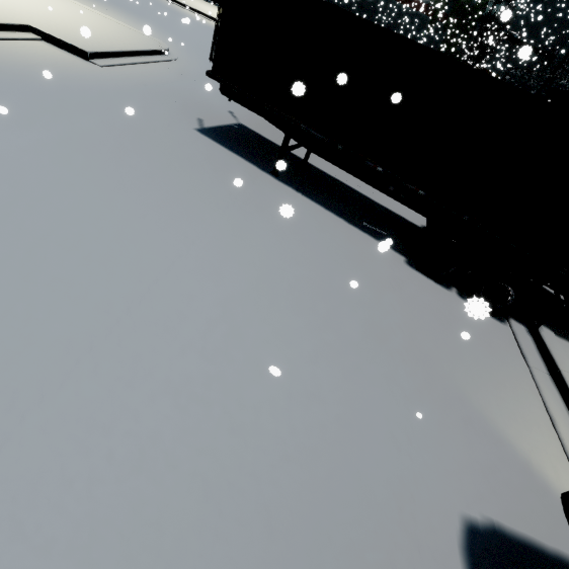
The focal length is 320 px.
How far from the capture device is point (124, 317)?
3911mm

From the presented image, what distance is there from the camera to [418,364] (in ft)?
16.9

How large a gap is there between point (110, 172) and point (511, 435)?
7843mm

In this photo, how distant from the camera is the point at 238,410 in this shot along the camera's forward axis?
11.9 feet

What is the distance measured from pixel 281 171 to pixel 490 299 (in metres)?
5.83

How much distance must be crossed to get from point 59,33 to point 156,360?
1195 centimetres

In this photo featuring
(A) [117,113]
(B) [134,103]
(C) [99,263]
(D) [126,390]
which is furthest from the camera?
(B) [134,103]

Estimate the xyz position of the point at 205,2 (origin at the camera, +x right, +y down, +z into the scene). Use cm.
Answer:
(-805, -2846, 3140)

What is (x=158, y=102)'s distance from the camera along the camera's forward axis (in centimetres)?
914

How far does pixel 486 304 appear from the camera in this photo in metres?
1.65

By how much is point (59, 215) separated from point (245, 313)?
314 cm

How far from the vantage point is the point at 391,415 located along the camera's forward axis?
14.1 feet

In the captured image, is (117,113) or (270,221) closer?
(270,221)

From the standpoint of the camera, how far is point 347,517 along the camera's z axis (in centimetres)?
326

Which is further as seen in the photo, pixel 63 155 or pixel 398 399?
pixel 63 155

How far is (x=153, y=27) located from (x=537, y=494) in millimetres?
22232

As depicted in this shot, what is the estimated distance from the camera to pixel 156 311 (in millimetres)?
4124

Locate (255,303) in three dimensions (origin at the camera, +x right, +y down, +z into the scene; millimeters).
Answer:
(-438, 269, 4839)

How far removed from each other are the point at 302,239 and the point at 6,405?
16.6 feet

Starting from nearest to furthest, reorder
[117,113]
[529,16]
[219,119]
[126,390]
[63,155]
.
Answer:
1. [126,390]
2. [63,155]
3. [117,113]
4. [219,119]
5. [529,16]

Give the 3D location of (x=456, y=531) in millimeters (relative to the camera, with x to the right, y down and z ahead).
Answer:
(1795, 2579, 3544)

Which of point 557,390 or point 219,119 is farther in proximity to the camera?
point 219,119

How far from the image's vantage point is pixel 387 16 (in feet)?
143
